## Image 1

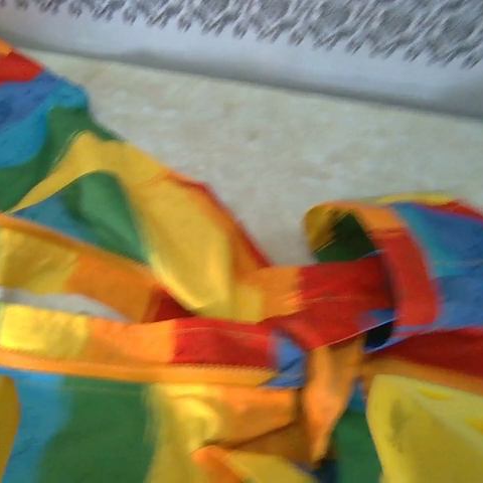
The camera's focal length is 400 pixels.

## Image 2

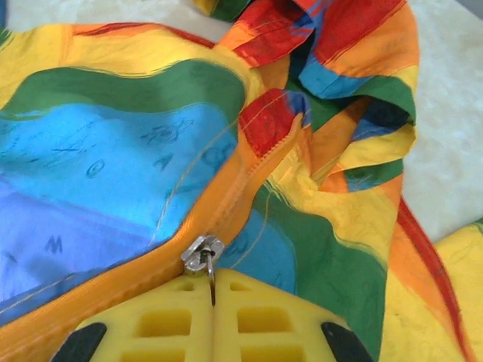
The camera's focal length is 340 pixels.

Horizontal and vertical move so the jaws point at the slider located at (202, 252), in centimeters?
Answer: 0.2 cm left, then 1.2 cm up
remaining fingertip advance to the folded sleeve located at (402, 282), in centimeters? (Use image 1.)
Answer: 9.8 cm
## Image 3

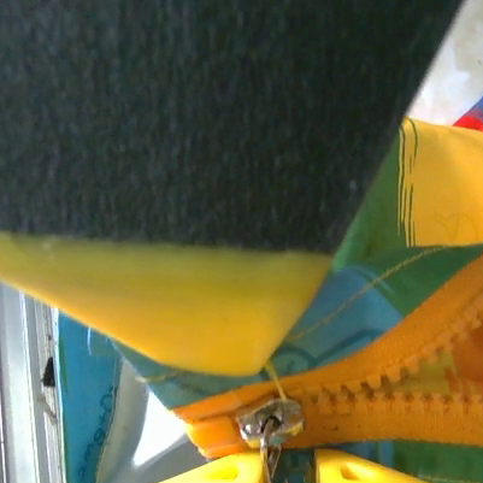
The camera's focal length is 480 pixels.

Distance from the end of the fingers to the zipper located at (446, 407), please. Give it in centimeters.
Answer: 3.3 cm
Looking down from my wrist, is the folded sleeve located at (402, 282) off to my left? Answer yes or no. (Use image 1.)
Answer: No
